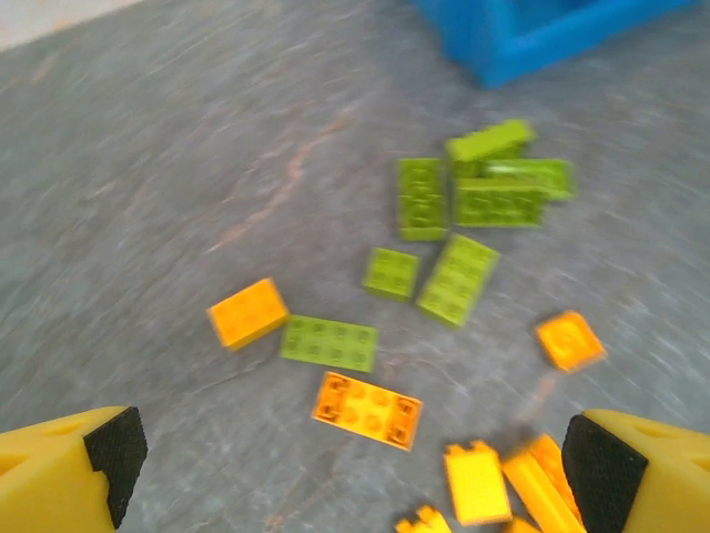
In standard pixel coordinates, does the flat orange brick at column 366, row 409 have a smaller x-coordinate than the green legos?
yes
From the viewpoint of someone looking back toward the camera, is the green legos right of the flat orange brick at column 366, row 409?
no
